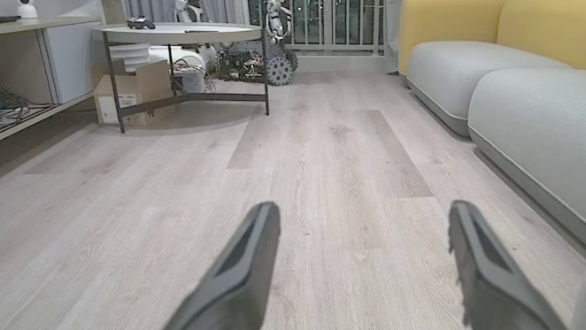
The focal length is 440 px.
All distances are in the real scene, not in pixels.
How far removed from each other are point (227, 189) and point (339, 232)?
49.6 cm

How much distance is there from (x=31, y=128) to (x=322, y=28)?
8.182 ft

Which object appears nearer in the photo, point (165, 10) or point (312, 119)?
point (312, 119)

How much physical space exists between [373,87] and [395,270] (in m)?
2.28

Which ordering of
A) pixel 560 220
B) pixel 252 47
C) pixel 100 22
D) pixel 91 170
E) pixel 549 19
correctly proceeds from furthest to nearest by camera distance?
pixel 252 47, pixel 100 22, pixel 549 19, pixel 91 170, pixel 560 220

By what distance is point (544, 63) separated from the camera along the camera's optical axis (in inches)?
71.77

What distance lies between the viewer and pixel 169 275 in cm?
110.6

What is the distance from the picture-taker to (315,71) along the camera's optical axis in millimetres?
3878

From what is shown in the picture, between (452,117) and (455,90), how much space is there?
12.3cm

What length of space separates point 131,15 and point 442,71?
2.54 meters

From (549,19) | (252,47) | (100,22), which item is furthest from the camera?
(252,47)

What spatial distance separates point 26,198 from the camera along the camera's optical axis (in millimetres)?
1593

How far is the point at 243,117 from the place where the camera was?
2467 mm

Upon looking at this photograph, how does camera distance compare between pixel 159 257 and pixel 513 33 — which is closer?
pixel 159 257

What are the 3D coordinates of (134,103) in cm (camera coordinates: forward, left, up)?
(228.5, 76.0, 30.7)

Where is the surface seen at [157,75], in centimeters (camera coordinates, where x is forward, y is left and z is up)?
(238.7, 68.8, 46.5)

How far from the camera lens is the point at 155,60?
2.39 meters

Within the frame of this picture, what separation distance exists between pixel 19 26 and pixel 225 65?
185.2 cm

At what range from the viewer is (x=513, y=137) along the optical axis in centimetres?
133.6

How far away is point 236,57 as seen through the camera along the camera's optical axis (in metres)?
3.53

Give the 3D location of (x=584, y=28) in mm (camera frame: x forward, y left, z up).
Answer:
(1781, -1335, 638)

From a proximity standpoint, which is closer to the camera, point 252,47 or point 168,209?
point 168,209

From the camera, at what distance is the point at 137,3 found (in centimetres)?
354.9
